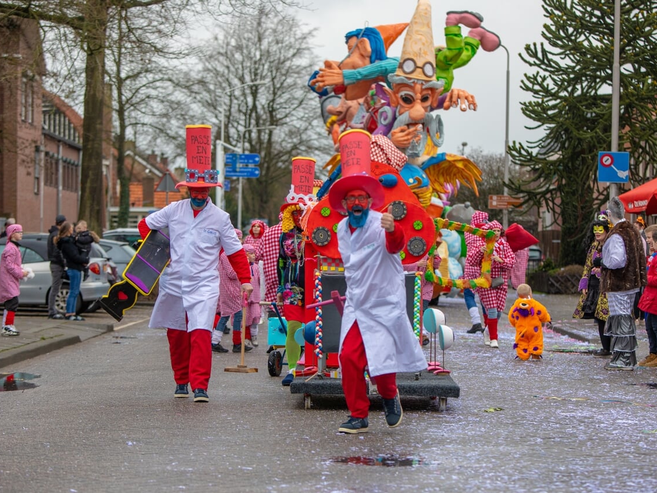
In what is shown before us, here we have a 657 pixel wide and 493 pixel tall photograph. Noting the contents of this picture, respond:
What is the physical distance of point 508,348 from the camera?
49.9 ft

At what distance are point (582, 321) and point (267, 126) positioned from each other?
123 feet

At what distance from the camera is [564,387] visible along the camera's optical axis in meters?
10.7

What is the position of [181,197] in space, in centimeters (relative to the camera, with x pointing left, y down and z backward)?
(623, -208, -4506)

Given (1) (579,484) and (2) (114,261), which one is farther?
(2) (114,261)

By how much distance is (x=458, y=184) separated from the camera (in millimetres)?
17375

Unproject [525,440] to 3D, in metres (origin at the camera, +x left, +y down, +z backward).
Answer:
(-1.37, 1.35, -7.37)

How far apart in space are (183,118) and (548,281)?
21935mm

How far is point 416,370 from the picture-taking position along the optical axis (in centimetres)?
784

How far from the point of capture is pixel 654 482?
601 cm

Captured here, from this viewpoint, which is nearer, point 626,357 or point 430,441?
point 430,441

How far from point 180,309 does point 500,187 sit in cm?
3752

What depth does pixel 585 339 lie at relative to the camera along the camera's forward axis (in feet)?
54.9

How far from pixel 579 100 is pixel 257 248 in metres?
17.4

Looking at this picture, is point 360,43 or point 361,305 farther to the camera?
point 360,43

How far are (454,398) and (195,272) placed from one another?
8.54 ft

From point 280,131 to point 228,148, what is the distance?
394 cm

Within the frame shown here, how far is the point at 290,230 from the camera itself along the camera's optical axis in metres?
11.0

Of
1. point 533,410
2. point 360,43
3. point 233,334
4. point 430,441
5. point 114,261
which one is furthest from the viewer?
point 114,261

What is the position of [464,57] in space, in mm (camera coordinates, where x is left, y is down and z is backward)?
(-2384, -3302, -18563)

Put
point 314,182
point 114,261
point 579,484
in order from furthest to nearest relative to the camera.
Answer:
point 114,261 → point 314,182 → point 579,484

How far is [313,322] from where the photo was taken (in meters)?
9.41

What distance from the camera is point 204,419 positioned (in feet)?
27.2
